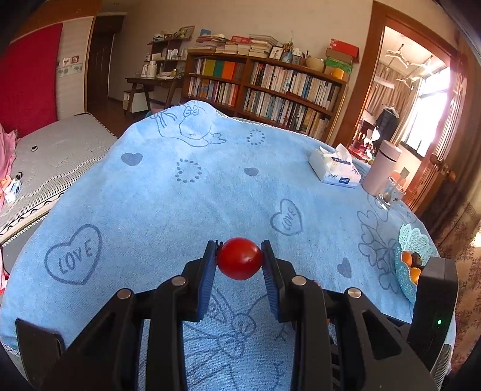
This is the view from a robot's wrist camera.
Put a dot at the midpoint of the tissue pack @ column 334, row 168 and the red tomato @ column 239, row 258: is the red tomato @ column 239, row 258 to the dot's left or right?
Left.
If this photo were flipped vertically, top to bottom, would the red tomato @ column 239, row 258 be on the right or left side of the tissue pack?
Left.
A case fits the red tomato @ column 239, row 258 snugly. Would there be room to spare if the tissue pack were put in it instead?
No.
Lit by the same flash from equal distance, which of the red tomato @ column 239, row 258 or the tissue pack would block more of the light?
The tissue pack.
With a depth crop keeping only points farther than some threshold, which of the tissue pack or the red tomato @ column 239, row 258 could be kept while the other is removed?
The tissue pack.
